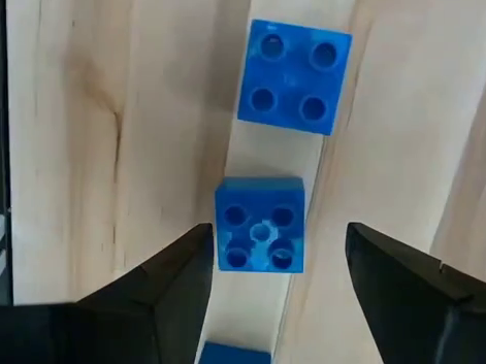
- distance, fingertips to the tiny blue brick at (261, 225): 0.4 inches.
